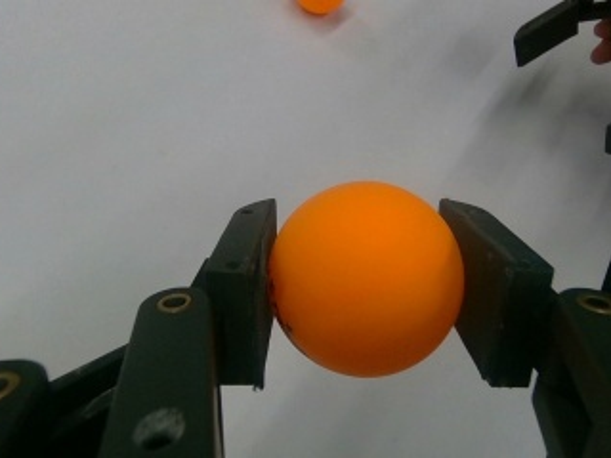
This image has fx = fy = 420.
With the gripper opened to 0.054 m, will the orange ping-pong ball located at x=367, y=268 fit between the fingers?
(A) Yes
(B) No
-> A
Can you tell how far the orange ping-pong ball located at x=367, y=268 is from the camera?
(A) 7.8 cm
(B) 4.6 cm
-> A
